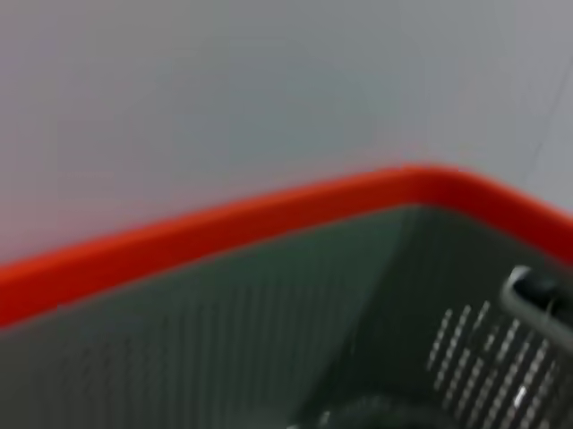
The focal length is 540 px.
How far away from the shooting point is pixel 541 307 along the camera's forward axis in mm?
342

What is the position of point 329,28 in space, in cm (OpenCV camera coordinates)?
(2.3, -9.0, 26.0)

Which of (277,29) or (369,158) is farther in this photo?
(369,158)

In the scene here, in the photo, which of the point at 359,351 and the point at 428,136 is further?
the point at 359,351

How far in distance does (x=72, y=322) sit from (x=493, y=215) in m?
0.241

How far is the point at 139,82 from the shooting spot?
0.220m

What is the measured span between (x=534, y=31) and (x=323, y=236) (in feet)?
0.643

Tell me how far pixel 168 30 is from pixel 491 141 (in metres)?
0.266

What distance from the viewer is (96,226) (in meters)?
0.243

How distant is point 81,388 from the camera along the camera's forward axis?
0.882 feet

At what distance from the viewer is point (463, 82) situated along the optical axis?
0.342 metres

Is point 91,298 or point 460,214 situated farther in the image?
point 460,214

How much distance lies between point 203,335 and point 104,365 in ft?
0.178

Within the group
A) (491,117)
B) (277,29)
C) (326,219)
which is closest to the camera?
(277,29)

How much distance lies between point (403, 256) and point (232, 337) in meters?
0.128

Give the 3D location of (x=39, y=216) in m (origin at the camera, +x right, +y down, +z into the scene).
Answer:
(-0.099, 0.000, 0.226)

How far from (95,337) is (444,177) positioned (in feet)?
0.720

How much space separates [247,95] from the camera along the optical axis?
0.828 feet

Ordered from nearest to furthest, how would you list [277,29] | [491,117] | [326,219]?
[277,29] → [326,219] → [491,117]

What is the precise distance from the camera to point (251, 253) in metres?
0.291

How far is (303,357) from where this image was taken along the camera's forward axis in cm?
36.8

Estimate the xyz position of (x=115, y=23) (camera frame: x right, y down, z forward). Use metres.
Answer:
(-0.061, -0.072, 0.203)

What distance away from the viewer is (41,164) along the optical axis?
21.5cm
